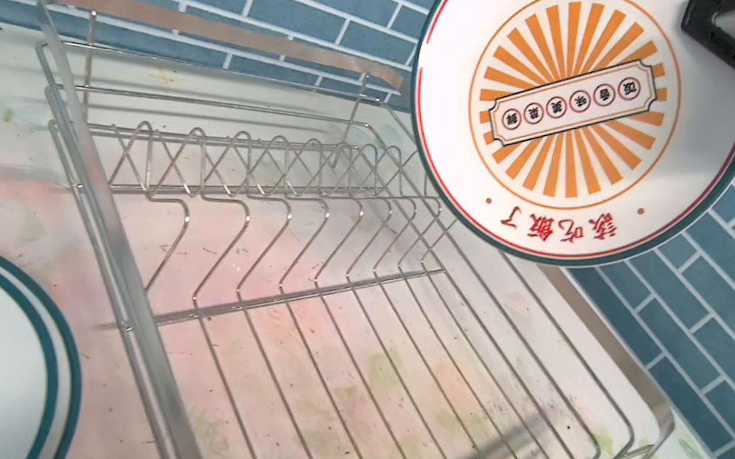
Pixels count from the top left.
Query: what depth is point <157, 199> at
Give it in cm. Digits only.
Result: 41.1
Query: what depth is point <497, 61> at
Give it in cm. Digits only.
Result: 28.3
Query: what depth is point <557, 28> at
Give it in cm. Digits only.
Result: 26.7
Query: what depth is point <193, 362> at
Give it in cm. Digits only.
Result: 33.6
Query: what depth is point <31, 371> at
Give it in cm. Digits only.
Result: 26.6
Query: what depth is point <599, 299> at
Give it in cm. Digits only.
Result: 71.3
